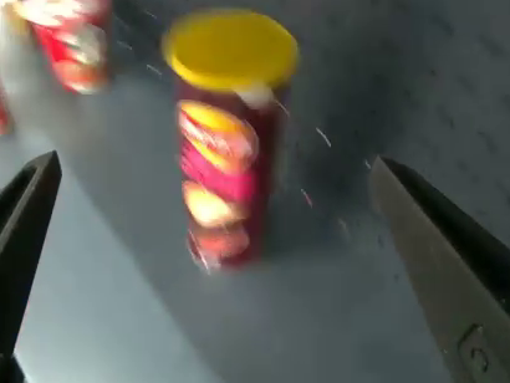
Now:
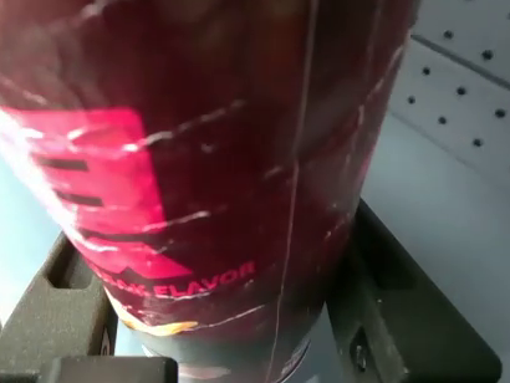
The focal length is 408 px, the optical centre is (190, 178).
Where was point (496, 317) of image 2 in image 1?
[324, 331]
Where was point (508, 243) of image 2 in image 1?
[344, 279]
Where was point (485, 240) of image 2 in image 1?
[329, 278]
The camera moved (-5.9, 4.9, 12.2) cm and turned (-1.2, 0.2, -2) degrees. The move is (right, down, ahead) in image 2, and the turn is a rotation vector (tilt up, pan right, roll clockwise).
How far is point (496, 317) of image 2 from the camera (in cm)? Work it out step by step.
Match in image 1: (324, 331)
Lens distortion: small
With the camera's turn undone = (324, 331) rotated by (1.2, -0.2, 2) degrees = (316, 326)
Disparity in x = 316 − 496 = -180 px
Pixels from centre = 316 − 190 = 126 px
Depth = (focal length × move right − pixels from centre × move ahead) ÷ disparity = (408 × (-5.9) − 126 × 12.2) ÷ (-180) = (-2407.2 − 1537.2) ÷ (-180) = -3944.4 ÷ (-180) = 21.9 cm
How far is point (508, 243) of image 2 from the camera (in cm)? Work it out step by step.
Match in image 1: (344, 279)
Lens distortion: small
With the camera's turn undone = (344, 279) rotated by (1.2, -0.2, 2) degrees = (338, 275)
Disparity in x = 338 − 508 = -170 px
Pixels from centre = 338 − 190 = 148 px
Depth = (focal length × move right − pixels from centre × move ahead) ÷ disparity = (408 × (-5.9) − 148 × 12.2) ÷ (-170) = (-2407.2 − 1805.6) ÷ (-170) = -4212.8 ÷ (-170) = 24.8 cm
